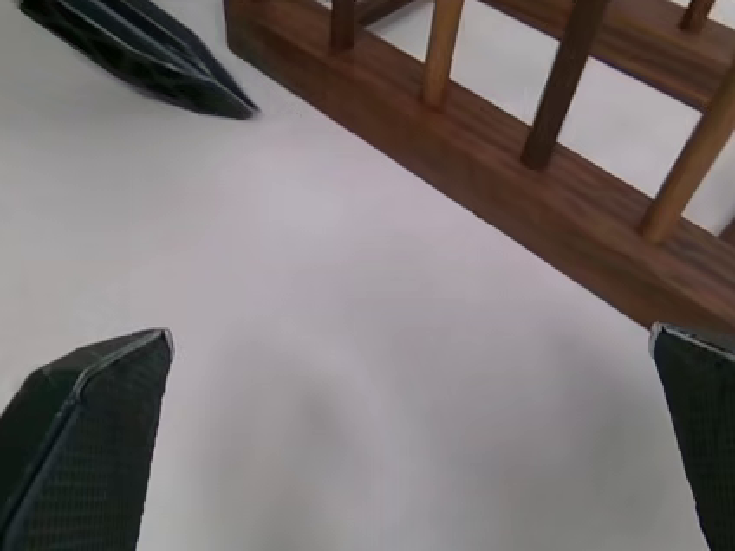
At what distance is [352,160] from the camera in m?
0.22

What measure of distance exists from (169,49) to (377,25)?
0.290 feet

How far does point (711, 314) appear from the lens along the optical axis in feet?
0.58

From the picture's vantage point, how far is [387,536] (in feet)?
0.48

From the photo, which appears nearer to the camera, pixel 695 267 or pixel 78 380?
pixel 78 380

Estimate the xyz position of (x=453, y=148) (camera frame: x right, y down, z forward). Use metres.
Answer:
(0.026, -0.039, 0.211)

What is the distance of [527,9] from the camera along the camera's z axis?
28.0cm

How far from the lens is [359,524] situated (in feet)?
0.48

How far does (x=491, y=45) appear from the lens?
27.1 centimetres

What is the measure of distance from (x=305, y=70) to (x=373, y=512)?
15.0 centimetres

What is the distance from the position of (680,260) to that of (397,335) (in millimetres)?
78

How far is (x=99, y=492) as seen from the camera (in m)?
0.07

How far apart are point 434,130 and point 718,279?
0.09 m

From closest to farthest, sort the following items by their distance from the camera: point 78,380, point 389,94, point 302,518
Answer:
point 78,380
point 302,518
point 389,94

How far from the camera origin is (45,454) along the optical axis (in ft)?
0.20

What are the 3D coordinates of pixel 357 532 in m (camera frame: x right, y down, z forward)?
(-0.002, 0.056, 0.146)

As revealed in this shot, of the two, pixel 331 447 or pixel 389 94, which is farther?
pixel 389 94

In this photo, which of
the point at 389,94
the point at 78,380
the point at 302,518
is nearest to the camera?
the point at 78,380

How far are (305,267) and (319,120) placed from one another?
66mm

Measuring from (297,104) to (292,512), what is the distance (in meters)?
0.14

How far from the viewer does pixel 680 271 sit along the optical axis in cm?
18.2

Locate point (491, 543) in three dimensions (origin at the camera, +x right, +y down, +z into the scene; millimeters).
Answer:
(27, 58, 145)

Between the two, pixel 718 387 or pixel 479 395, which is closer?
pixel 718 387
